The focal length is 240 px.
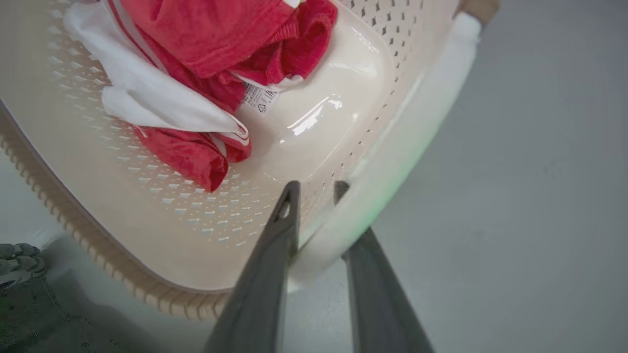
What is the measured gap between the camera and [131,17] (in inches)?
7.62

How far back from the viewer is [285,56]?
0.26 meters

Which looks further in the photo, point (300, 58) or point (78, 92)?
point (300, 58)

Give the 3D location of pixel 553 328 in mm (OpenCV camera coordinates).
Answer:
(268, 172, 250)

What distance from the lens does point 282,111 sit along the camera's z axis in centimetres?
27.4

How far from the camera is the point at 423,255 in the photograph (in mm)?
265

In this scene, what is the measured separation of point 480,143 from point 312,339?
31.0 cm

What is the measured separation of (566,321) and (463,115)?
0.26m

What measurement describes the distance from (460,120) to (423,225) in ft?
0.38

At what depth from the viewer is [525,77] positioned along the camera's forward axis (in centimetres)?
22.6

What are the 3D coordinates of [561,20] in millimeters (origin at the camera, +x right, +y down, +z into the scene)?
(236, -146, 213)

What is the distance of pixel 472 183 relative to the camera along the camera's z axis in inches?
9.71

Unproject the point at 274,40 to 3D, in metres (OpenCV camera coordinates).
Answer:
(-0.037, -0.132, 0.239)

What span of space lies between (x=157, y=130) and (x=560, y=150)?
384 mm

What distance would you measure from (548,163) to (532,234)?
0.07m

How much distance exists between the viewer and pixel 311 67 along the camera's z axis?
0.26 metres

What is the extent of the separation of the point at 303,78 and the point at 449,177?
0.617 ft

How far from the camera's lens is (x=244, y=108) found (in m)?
0.28

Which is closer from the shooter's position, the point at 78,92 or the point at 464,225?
the point at 78,92

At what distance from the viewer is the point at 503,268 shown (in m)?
0.25
